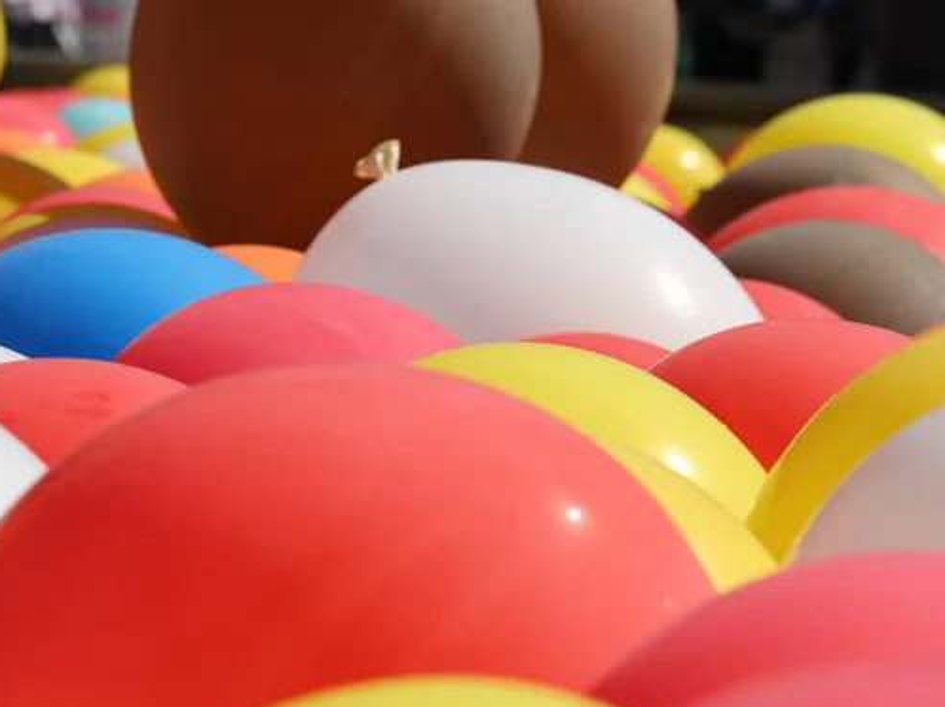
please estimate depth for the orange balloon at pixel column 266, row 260 approx. 213.3 cm
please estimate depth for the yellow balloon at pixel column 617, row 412 approx. 147.7 cm
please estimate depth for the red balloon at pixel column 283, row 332 approx. 164.6 cm
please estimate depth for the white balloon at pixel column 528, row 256 approx. 190.7 cm
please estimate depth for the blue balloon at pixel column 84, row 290 approx. 184.4 cm
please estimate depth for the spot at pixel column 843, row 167 approx. 258.8 cm
